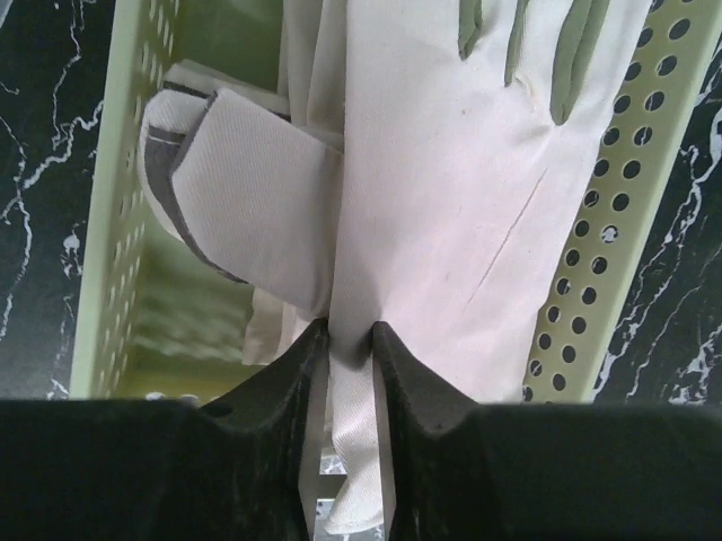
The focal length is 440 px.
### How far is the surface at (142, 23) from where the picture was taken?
11.9 cm

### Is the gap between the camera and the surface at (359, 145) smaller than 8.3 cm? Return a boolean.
False

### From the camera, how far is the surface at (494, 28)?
15.0 cm

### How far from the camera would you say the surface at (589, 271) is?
20.6 cm

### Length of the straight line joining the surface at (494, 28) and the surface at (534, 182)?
6.1 cm

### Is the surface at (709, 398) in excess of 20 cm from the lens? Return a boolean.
True

